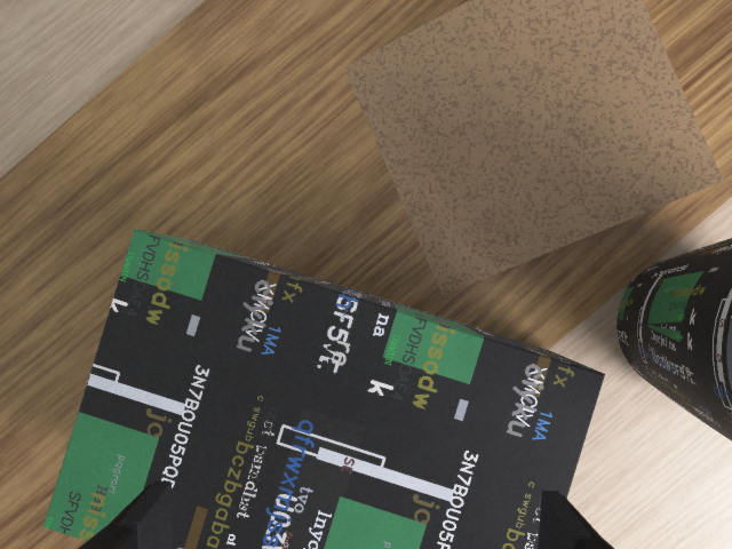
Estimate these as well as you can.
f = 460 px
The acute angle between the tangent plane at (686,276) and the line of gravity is 7°.
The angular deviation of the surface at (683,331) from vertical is 6°.
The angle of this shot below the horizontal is 88°.
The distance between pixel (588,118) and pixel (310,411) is 0.177 m.
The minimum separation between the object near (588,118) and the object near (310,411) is 0.010 m.
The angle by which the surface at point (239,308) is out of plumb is 90°.
